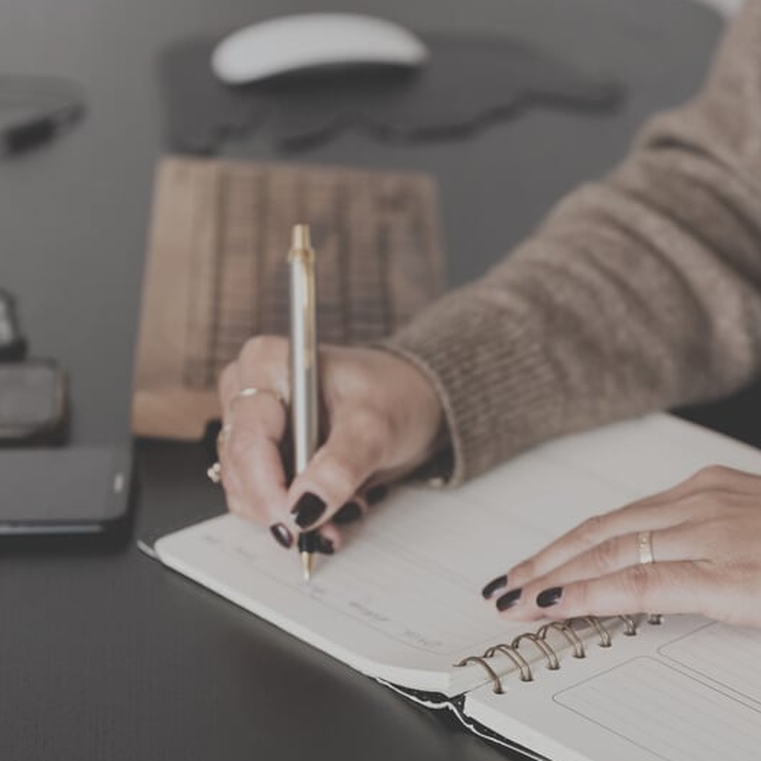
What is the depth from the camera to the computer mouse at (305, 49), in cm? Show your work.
Edge pixels: (209, 63), (423, 41)
Actual size across the view ≈ 18.9 cm
Size in pixels = √((423 - 209)² + (63 - 41)²) = 215 px
Focal length ≈ 1570 px
Depth = focal length · actual size / size in pixels = 1570 · 18.9 / 215 = 138.0 cm
